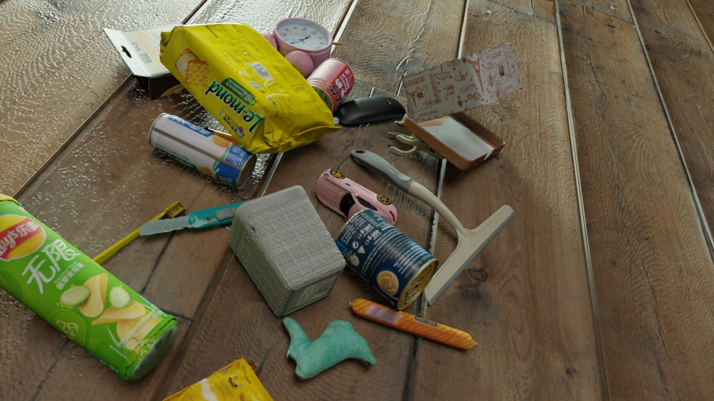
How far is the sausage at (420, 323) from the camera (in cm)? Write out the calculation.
Edges: (349, 304), (476, 345)
Physical span ≈ 15.9 cm
Span in pixels = √((476 − 349)² + (345 − 304)²) = 133 px
Focal length ≈ 510 px
Distance from the camera = focal length × physical span / span in pixels = 510 × 15.9 / 133 = 61.0 cm
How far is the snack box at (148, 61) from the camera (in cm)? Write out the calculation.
Edges: (103, 28), (172, 28)
Physical span ≈ 10.6 cm
Span in pixels = 172 − 103 = 69 px
Distance from the camera = focal length × physical span / span in pixels = 510 × 10.6 / 69 = 78.3 cm
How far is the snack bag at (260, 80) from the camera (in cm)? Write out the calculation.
Edges: (185, 25), (303, 145)
Physical span ≈ 23.9 cm
Span in pixels = √((303 − 185)² + (145 − 25)²) = 168 px
Distance from the camera = focal length × physical span / span in pixels = 510 × 23.9 / 168 = 72.6 cm
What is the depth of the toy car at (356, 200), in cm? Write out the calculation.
Edges: (316, 181), (395, 223)
Physical span ≈ 12.2 cm
Span in pixels = √((395 − 316)² + (223 − 181)²) = 89 px
Distance from the camera = focal length × physical span / span in pixels = 510 × 12.2 / 89 = 69.9 cm
